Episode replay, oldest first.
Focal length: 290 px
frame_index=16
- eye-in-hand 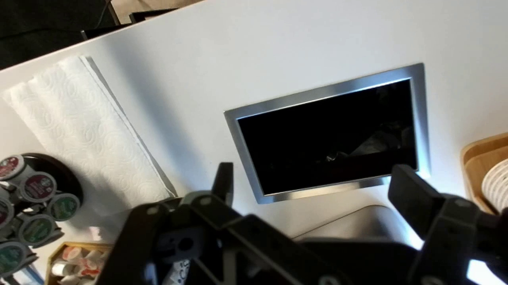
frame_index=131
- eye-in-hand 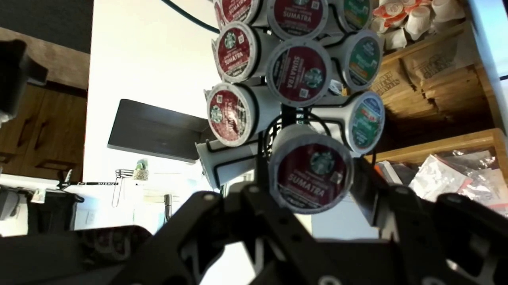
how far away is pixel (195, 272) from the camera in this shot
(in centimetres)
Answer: Its depth is about 9.9 centimetres.
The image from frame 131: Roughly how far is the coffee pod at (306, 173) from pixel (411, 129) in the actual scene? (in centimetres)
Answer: About 37.5 centimetres, straight-line.
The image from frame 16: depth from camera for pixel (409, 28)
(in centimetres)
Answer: It's about 35.1 centimetres away.
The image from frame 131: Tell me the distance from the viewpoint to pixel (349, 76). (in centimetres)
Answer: 23.8 centimetres, roughly.
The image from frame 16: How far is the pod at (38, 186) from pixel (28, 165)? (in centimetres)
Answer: I get 5.7 centimetres.
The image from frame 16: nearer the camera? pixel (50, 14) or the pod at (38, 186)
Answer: The pod at (38, 186) is in front.
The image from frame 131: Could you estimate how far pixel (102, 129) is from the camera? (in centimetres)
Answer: Somewhere near 105.4 centimetres.
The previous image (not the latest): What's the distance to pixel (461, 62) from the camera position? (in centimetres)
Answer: Close to 36.0 centimetres.
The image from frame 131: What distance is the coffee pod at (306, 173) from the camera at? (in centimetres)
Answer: That's 15.8 centimetres.
